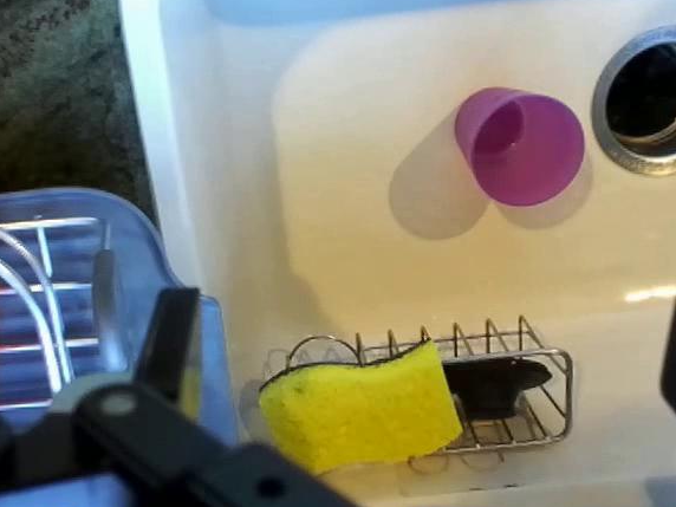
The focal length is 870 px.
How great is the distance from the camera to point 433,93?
0.659 m

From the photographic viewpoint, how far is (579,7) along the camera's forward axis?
2.117 feet

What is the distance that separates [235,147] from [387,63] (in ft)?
0.427

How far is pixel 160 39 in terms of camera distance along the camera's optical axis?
16.42 inches

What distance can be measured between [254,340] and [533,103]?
0.294m

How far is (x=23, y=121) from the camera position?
416 millimetres

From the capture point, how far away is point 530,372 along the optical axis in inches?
23.30

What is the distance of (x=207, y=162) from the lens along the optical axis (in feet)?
1.640

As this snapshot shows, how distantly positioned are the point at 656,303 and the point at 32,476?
700mm

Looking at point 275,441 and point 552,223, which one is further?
point 552,223

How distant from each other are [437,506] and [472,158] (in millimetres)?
246

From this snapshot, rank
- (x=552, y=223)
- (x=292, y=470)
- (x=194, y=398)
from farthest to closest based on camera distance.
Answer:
1. (x=552, y=223)
2. (x=194, y=398)
3. (x=292, y=470)

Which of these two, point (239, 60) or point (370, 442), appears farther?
point (239, 60)

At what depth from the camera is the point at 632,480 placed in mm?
599

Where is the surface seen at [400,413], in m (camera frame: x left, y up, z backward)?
(-0.039, -0.102, -0.563)

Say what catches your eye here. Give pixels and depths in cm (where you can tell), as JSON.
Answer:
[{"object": "wire caddy", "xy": [520, 405]}, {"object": "yellow sponge", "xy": [363, 405], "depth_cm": 56.0}, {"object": "drain", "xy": [669, 101], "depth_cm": 69.2}]

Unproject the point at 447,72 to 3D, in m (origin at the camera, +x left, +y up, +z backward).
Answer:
(-0.081, 0.136, -0.654)

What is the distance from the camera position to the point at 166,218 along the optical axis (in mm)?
446
